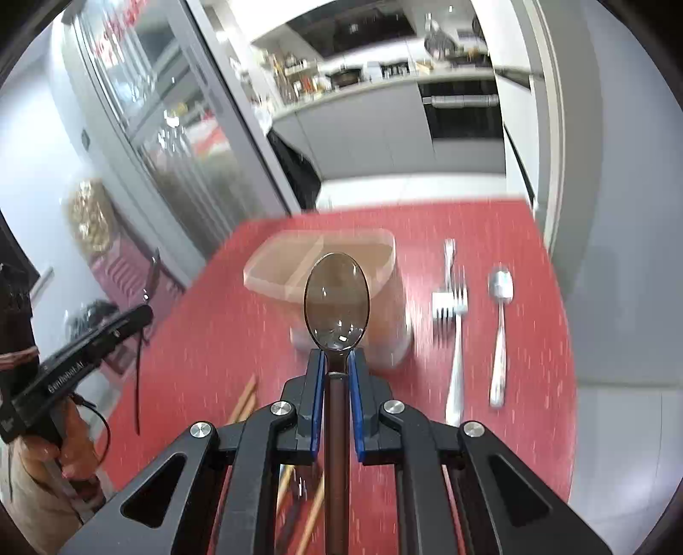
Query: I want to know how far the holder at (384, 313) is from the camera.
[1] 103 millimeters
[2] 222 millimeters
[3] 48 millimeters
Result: 2
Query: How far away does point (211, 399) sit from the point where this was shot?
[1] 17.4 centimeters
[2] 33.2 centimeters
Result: 2
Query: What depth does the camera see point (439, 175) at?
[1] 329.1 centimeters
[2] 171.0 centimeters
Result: 2
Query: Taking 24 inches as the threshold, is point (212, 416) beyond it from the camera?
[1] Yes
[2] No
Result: 2
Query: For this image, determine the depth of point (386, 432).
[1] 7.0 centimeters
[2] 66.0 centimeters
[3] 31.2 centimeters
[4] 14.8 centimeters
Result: 1
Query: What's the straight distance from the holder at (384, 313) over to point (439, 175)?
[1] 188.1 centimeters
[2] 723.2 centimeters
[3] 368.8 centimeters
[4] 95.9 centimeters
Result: 1
